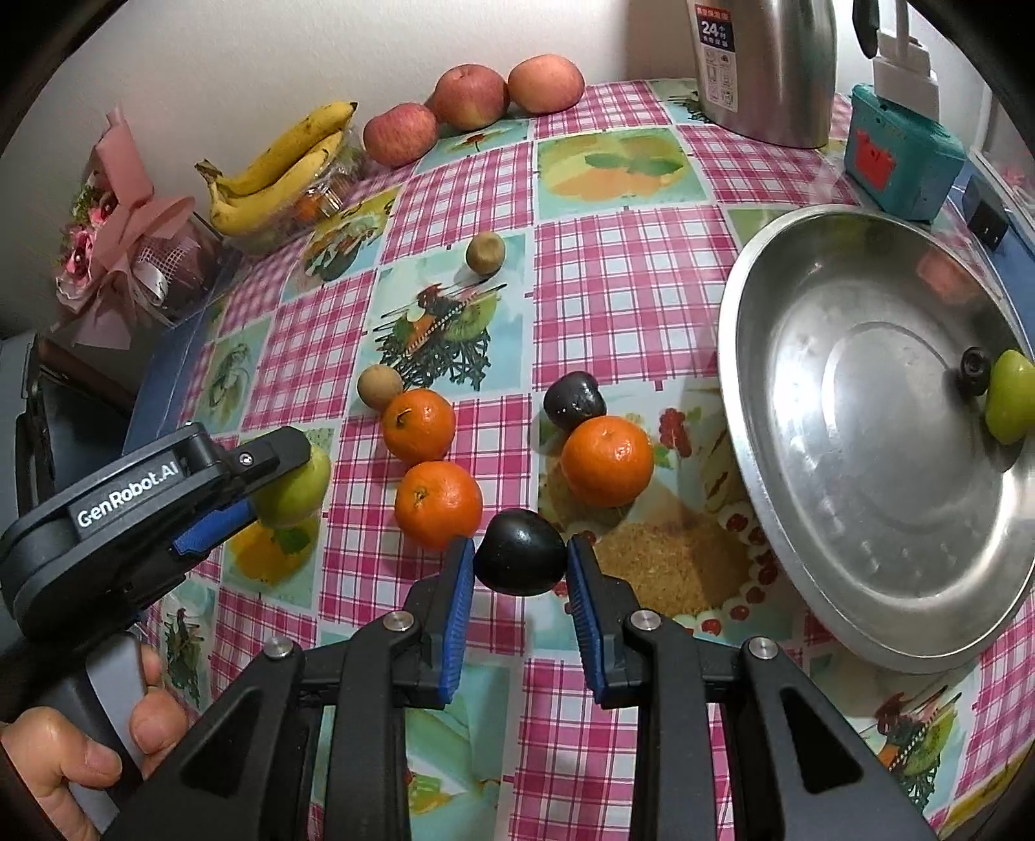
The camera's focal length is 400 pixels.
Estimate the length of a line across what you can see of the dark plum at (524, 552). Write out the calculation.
Physical size ~ 2.7 cm
Edges: (506, 594), (542, 516)
Size in the image = sqrt((542 - 506)**2 + (594 - 516)**2) = 86 px
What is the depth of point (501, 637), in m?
0.161
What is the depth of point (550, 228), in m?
0.227
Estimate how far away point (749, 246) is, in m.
0.144
